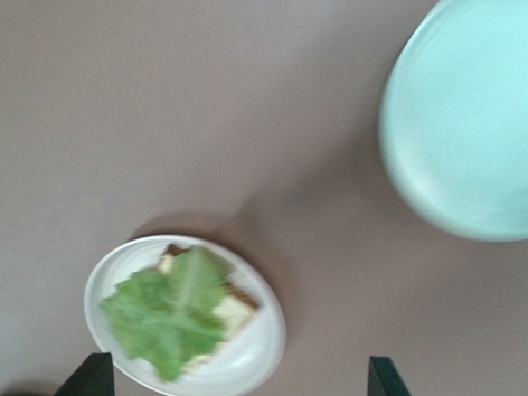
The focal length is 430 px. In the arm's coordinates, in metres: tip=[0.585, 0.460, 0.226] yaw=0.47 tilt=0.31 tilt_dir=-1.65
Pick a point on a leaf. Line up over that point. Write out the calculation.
Leaf: at (162, 322)
Going straight down, the gripper lands at: (302, 178)
Offset right in the picture ≈ -0.132 m
Offset up in the picture ≈ -0.143 m
Picture right, in the arm's axes = (cos(yaw), sin(yaw)) = (cos(0.47), sin(0.47)) = (0.892, 0.453)
Picture up, in the arm's axes = (-sin(yaw), cos(yaw)) = (-0.453, 0.892)
Move = offset right * picture right + offset up * picture up = -0.132 * (0.892, 0.453) + (-0.143) * (-0.453, 0.892) = (-0.053, -0.187) m
Target = tip + move = (0.585, 0.460) + (-0.053, -0.187) = (0.532, 0.273) m
Distance to move = sqrt((-0.053)^2 + (-0.187)^2) = 0.194 m
Lined up already (within 0.02 m)? 0.194 >= 0.02, so no
